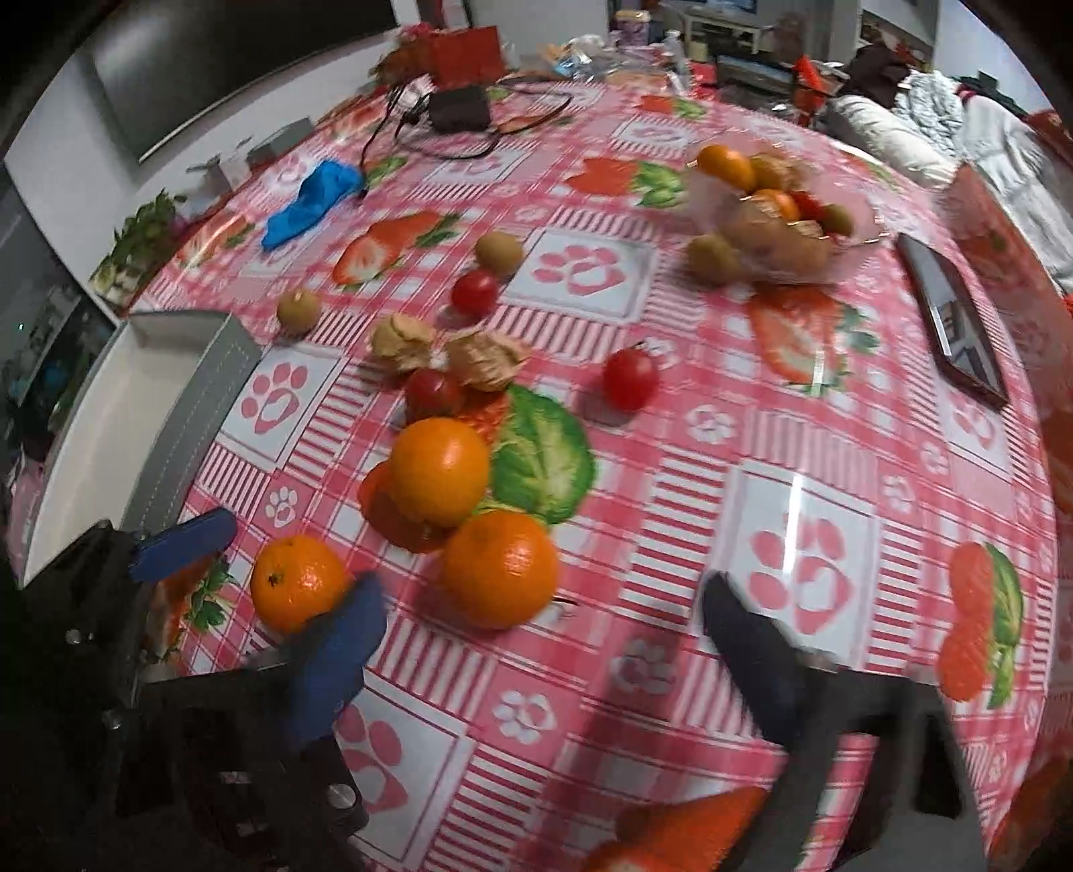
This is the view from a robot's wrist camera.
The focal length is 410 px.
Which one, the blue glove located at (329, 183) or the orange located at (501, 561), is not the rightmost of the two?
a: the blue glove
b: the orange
a
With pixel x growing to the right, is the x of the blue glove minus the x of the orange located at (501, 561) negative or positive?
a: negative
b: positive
a
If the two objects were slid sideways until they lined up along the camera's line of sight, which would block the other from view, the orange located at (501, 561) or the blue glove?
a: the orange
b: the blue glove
a
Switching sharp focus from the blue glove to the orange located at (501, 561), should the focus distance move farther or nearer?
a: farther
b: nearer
b
